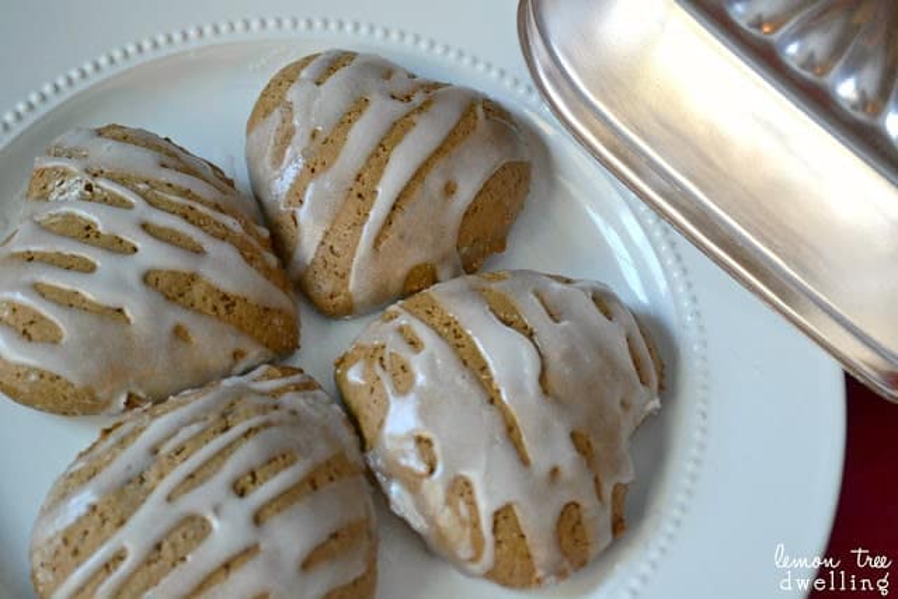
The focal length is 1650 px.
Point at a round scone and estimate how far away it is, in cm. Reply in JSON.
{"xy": [504, 417], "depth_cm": 40.4}
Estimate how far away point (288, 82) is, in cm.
44.6
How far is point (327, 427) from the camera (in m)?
0.407
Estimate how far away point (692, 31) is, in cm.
47.8
